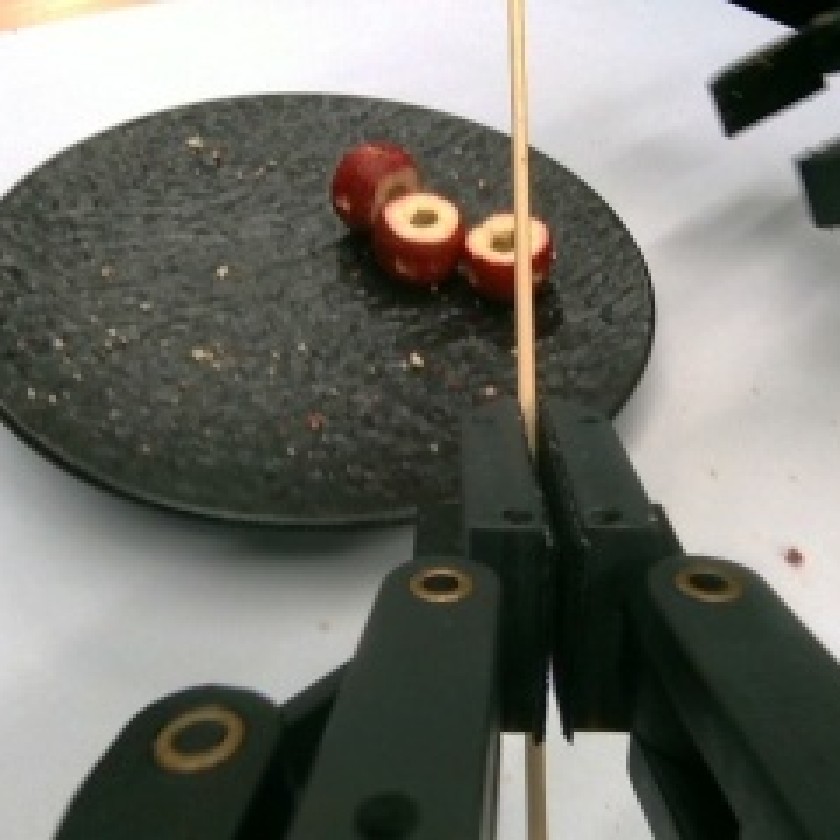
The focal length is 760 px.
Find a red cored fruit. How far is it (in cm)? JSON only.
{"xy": [376, 173], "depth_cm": 25.0}
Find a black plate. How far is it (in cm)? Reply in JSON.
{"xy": [201, 355], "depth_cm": 21.9}
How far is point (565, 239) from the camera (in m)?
0.266
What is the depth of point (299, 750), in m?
0.063
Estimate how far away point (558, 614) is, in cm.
8.4
